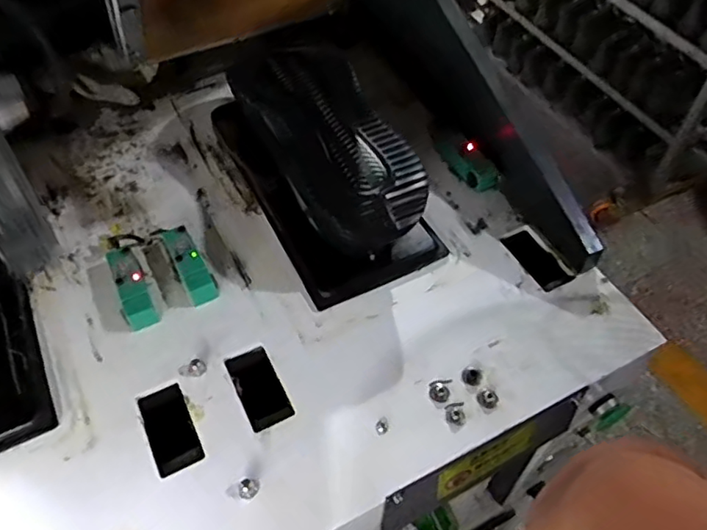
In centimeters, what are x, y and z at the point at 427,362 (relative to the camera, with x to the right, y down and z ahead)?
(6.6, 8.8, 52.6)

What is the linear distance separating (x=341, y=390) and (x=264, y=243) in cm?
18.2

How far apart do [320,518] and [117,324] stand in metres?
0.26

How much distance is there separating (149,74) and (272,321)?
1.419ft

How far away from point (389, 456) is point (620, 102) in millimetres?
1741

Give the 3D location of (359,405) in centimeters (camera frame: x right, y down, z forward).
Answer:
(0.5, 12.2, 50.8)

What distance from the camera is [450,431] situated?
494 millimetres

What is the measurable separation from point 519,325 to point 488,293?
0.04 metres

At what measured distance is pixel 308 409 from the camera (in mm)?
507

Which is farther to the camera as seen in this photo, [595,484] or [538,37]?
[538,37]

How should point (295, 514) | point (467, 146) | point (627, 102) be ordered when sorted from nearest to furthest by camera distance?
point (295, 514)
point (467, 146)
point (627, 102)

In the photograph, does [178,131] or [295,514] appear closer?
[295,514]

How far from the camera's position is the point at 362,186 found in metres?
0.53

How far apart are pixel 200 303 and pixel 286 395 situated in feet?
0.42

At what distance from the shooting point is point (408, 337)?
0.54 metres

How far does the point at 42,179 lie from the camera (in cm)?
67.3

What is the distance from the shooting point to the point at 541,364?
534 mm

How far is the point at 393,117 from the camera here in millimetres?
713

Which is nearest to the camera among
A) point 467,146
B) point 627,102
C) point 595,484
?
point 595,484

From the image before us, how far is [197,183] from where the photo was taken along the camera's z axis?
26.34 inches

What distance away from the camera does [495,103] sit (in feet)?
2.03

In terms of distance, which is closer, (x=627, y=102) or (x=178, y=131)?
(x=178, y=131)

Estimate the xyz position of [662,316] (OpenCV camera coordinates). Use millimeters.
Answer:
(1021, 169, 1932)
